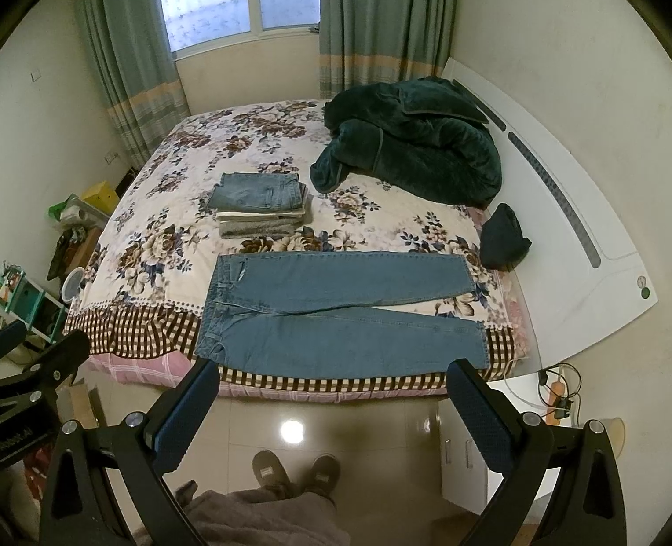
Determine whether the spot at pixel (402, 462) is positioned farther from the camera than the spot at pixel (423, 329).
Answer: yes
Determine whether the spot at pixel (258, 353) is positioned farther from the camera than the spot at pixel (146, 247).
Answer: no
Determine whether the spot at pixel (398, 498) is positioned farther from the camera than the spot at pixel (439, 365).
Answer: yes
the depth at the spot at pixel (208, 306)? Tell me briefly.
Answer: From the viewpoint of this photo, the spot at pixel (208, 306) is 76.9 cm away.
